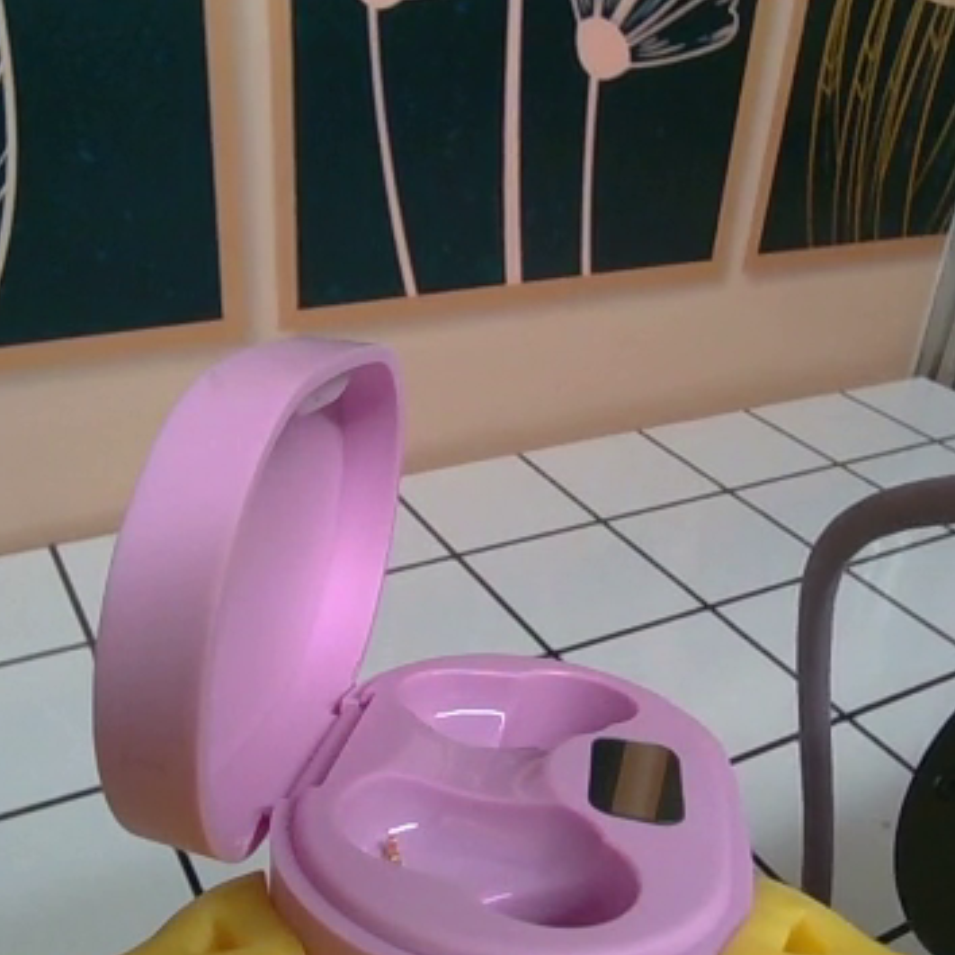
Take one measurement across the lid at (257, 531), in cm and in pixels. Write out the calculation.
Real span ≈ 4.0 cm
Opposite edges: (179, 845), (305, 340)
Span in pixels = √((305 − 179)² + (845 − 340)²) = 520 px
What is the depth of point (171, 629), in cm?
6.9
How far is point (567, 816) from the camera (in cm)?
9.1
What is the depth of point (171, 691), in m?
0.070
